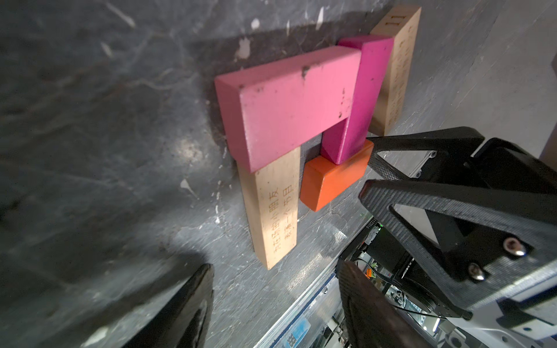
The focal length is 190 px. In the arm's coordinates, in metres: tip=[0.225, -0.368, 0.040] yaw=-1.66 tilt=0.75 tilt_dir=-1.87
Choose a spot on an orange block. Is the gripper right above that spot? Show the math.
Orange block: pixel (327, 178)
Where the gripper would land: (254, 248)
Gap right in the image ≈ 0.049 m
Gap up in the image ≈ 0.025 m
Image right, in the arm's axes = (cos(yaw), sin(yaw)) = (cos(-1.66), sin(-1.66)) = (-0.089, -0.996)
Image up, in the arm's axes = (-sin(yaw), cos(yaw)) = (0.996, -0.089)
Move = gap right · image right + gap up · image up = 0.049 · (-0.089, -0.996) + 0.025 · (0.996, -0.089) = (0.021, -0.051) m
Goal = tip + move = (0.225, -0.368) + (0.021, -0.051) = (0.246, -0.419) m
Length of the move = √(0.021² + (-0.051)²) = 0.055 m
Lined up (within 0.02 m)? 0.055 ≥ 0.02, so no
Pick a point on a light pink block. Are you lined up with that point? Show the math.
Light pink block: pixel (285, 99)
Where the gripper would land: (254, 248)
Gap right in the image ≈ 0.012 m
Gap up in the image ≈ 0.076 m
Image right, in the arm's axes = (cos(yaw), sin(yaw)) = (cos(-1.66), sin(-1.66)) = (-0.089, -0.996)
Image up, in the arm's axes = (-sin(yaw), cos(yaw)) = (0.996, -0.089)
Move = gap right · image right + gap up · image up = 0.012 · (-0.089, -0.996) + 0.076 · (0.996, -0.089) = (0.075, -0.019) m
Goal = tip + move = (0.225, -0.368) + (0.075, -0.019) = (0.300, -0.387) m
Length of the move = √(0.075² + (-0.019)²) = 0.077 m
Lined up (within 0.02 m)? 0.077 ≥ 0.02, so no
